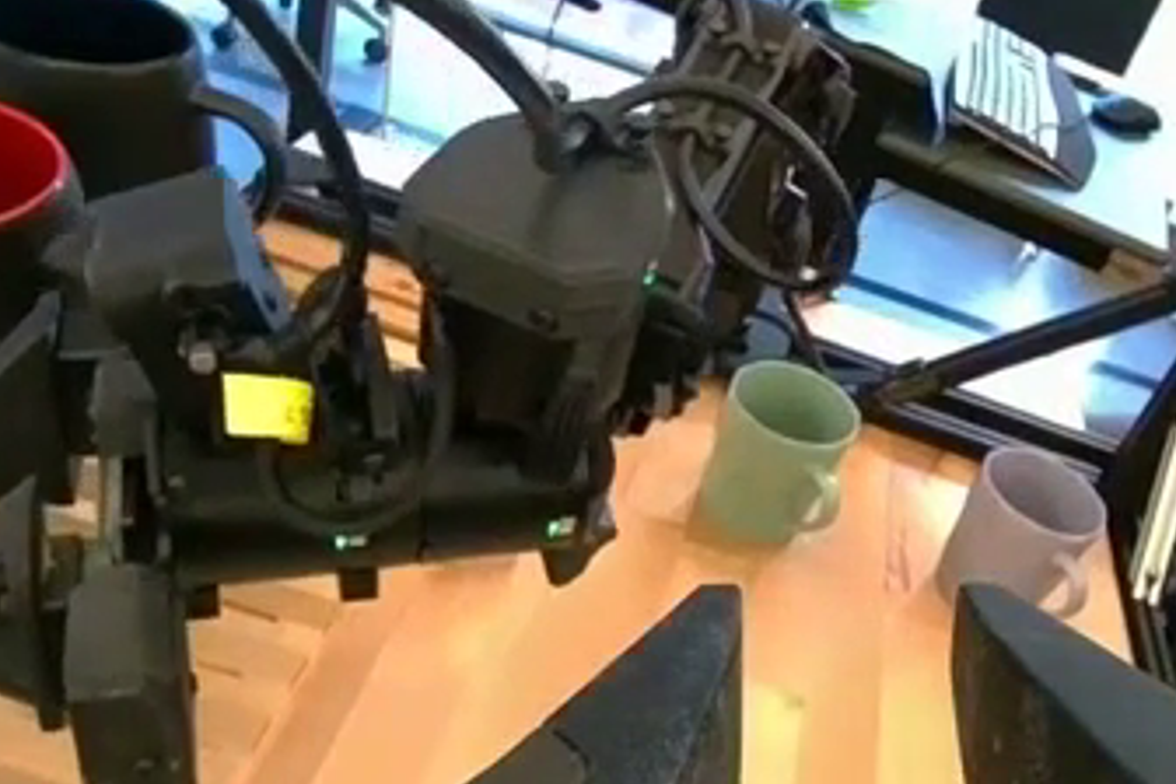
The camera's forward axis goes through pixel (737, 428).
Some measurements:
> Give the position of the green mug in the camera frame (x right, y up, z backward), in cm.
(3.3, -0.3, -78.3)
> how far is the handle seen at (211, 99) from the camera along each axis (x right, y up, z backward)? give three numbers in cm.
(-22.5, 14.1, -48.2)
